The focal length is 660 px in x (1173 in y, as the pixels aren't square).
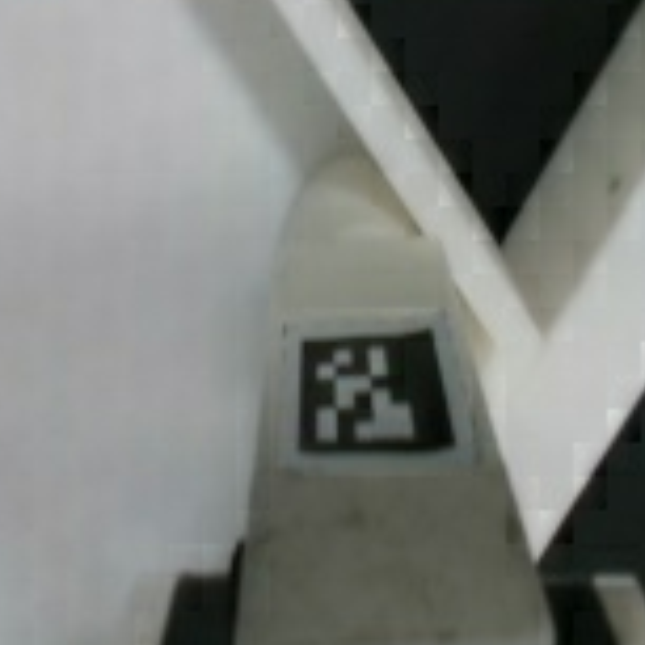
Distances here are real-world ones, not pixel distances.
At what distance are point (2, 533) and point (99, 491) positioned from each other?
0.02 meters

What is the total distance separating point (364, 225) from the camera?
4.39 inches

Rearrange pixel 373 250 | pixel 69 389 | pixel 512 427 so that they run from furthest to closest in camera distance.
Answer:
pixel 69 389 → pixel 512 427 → pixel 373 250

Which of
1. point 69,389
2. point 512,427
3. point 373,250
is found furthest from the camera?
point 69,389

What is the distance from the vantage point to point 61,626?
0.16 metres

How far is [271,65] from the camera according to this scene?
0.14 m

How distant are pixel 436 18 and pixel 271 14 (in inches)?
1.37

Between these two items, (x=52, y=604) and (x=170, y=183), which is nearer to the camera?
(x=170, y=183)

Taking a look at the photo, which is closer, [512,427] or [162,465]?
[512,427]

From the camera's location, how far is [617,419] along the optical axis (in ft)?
0.42

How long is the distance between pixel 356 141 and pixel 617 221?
2.10 inches

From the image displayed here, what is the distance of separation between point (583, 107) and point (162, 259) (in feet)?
0.31

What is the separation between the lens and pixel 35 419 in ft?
0.50

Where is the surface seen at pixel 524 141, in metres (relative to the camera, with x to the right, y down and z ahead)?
(0.045, -0.023, 0.147)

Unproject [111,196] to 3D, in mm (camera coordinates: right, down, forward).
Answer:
(-45, -15, 142)

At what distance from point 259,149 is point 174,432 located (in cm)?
4.2

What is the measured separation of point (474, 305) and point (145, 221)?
0.229 feet

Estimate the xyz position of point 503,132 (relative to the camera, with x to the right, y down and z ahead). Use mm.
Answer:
(40, -24, 146)

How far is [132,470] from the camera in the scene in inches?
6.14

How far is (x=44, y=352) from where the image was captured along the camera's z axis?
0.15 meters

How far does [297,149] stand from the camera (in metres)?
0.14

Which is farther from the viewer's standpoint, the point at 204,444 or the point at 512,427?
the point at 204,444

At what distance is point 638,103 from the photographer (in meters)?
0.13
